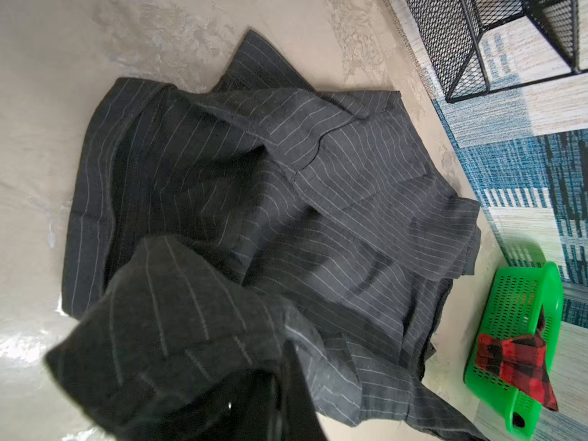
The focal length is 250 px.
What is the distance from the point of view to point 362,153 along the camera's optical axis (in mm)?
314

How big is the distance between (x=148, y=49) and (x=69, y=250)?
15.9 cm

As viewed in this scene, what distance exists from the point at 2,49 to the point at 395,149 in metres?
0.40

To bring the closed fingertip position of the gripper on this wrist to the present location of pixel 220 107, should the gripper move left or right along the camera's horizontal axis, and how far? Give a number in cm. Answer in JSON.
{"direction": "left", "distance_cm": 5.3}

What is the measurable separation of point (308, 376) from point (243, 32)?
0.28m

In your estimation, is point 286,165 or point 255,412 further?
point 286,165

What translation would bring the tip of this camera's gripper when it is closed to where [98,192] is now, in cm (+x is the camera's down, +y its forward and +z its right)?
(-6.7, 7.5, -13.6)

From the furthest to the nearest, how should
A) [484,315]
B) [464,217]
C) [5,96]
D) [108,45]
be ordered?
1. [484,315]
2. [464,217]
3. [108,45]
4. [5,96]

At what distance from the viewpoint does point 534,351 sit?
21.58 inches

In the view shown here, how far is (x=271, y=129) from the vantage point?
21.1cm

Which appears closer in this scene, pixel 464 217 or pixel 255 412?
pixel 255 412

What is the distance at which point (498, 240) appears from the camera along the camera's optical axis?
0.73 meters

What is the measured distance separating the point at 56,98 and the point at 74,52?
34 mm

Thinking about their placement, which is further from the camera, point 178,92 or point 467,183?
point 467,183

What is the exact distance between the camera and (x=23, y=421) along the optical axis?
0.550 feet

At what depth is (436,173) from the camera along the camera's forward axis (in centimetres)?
44.9

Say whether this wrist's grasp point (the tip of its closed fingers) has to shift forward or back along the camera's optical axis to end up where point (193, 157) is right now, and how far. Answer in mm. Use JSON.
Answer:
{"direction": "forward", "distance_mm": 115}

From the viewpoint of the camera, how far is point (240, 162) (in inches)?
9.21

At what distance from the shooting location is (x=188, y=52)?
207mm

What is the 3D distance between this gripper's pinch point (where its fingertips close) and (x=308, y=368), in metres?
0.06

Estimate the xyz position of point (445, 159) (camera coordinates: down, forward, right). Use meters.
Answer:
(-0.111, 0.488, 0.289)

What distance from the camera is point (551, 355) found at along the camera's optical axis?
2.314ft

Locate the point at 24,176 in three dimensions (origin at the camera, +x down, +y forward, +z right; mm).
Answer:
(-28, 155, -184)

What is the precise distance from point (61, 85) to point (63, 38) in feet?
0.10

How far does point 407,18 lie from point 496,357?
25.48 inches

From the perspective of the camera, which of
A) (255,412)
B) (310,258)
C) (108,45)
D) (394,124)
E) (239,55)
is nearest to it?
(255,412)

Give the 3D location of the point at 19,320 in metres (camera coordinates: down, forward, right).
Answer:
(0.066, 0.161, -0.192)
